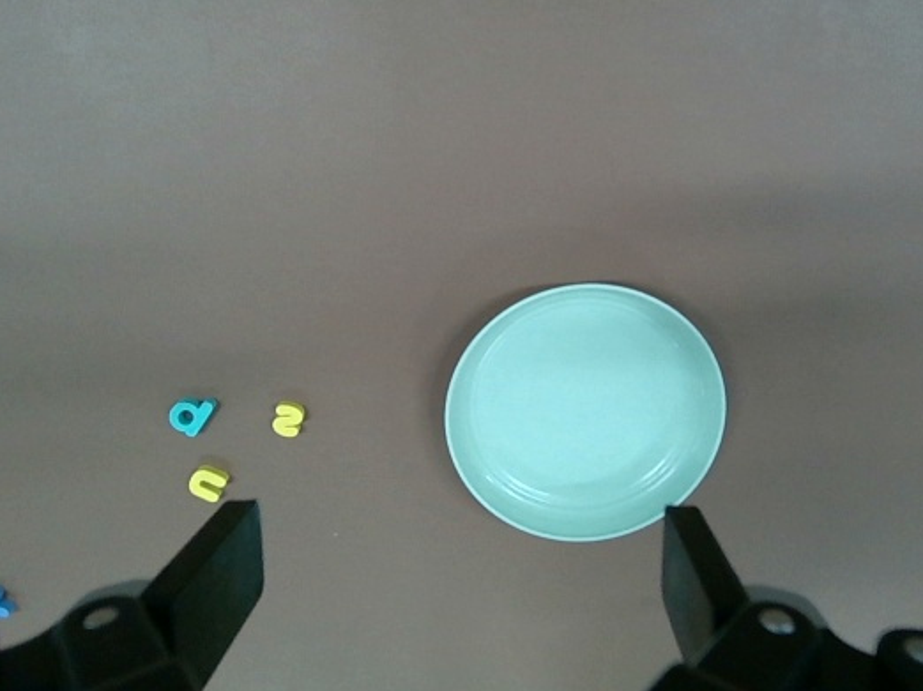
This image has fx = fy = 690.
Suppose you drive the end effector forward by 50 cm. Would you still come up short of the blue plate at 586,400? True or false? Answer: false
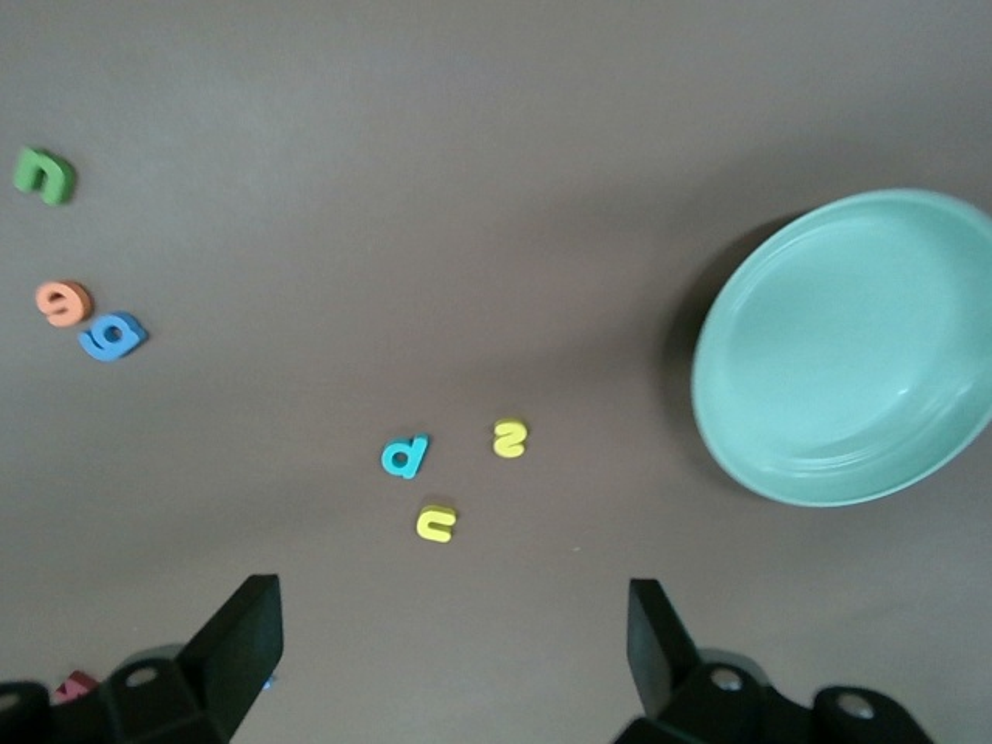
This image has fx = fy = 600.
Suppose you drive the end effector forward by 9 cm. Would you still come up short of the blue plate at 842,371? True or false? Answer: true
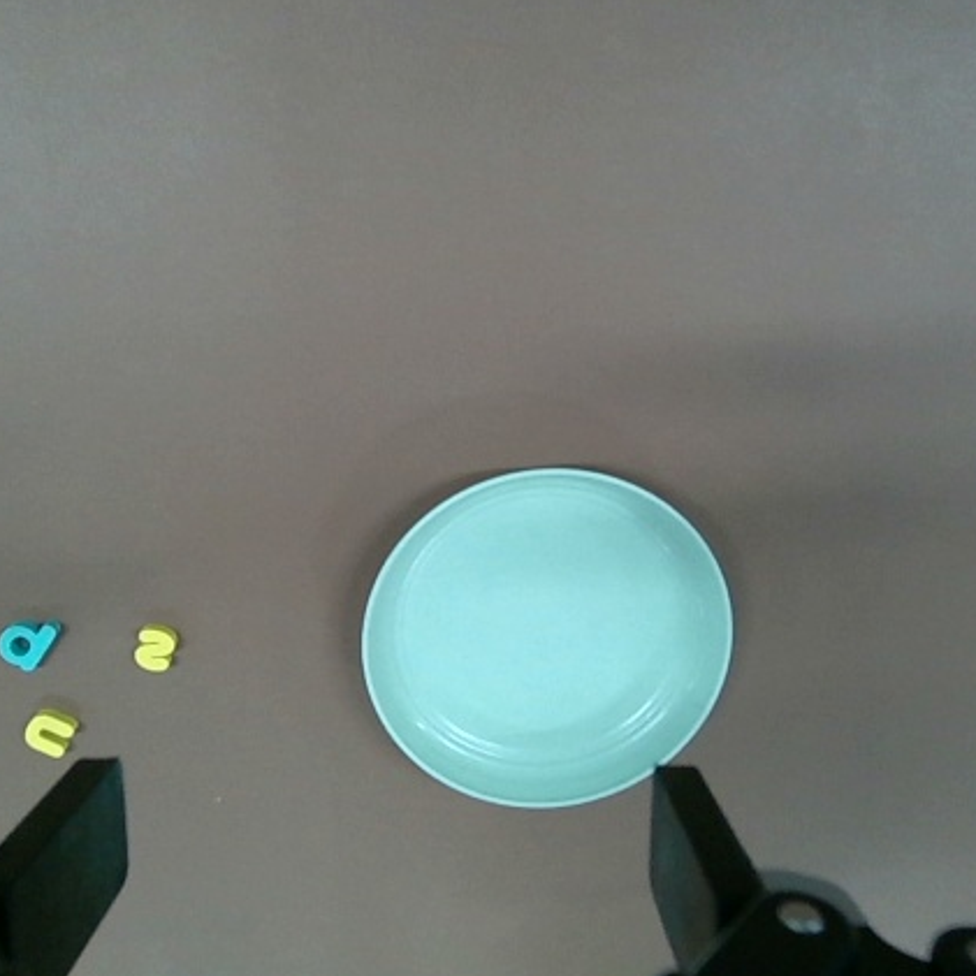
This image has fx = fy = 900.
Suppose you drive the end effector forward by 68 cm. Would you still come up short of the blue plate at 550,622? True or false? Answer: false
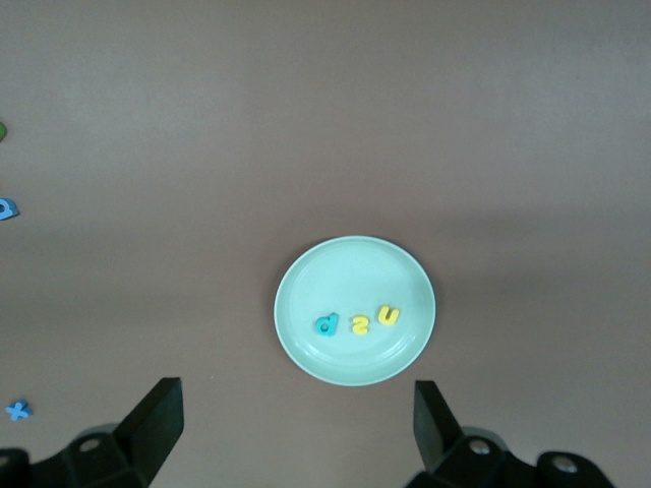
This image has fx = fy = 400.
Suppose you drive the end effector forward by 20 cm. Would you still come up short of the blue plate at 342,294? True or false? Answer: true
